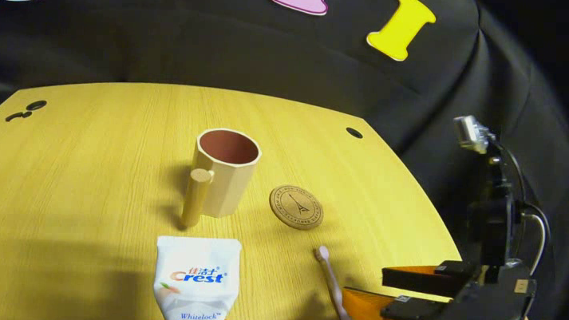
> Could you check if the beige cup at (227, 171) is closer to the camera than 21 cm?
nope
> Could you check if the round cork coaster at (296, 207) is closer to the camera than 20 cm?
nope
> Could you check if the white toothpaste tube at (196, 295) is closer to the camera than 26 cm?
yep
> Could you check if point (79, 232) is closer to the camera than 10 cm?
nope
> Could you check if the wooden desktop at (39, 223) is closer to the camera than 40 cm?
yep
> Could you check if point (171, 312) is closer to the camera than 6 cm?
nope
